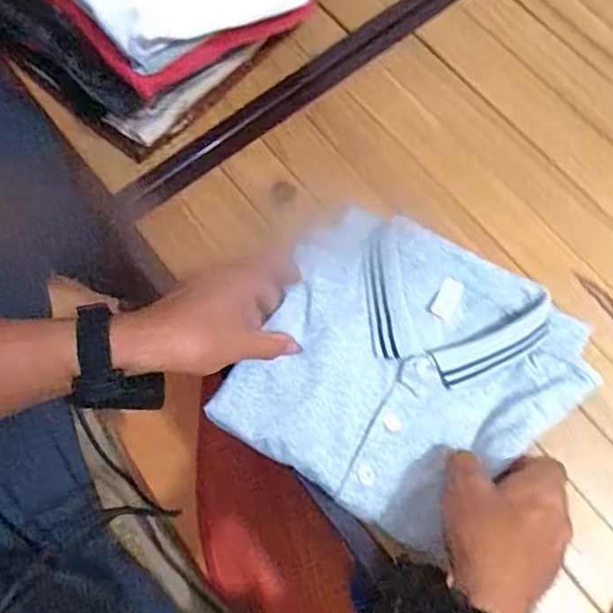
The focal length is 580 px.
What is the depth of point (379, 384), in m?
0.456
